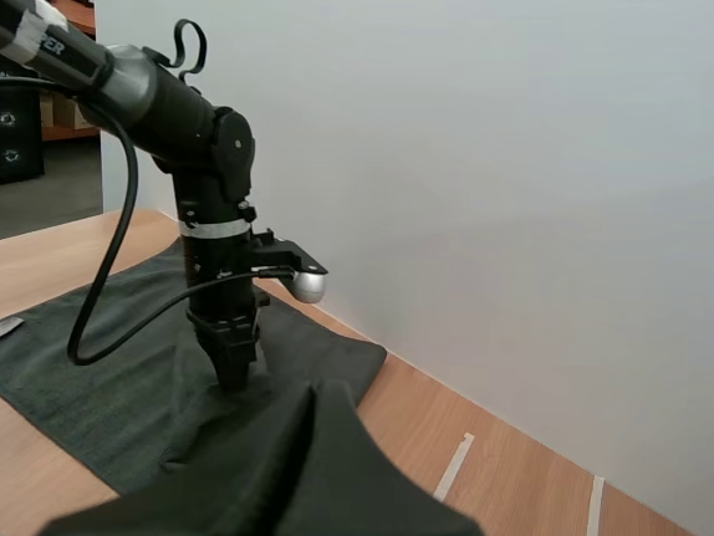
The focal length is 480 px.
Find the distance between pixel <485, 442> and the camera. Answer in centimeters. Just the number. 59.9
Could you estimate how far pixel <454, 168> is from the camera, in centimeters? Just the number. 55.7
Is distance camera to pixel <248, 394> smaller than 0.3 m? no
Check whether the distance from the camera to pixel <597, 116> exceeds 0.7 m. no
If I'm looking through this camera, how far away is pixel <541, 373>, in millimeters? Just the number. 589
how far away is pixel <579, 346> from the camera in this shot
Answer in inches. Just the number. 21.8
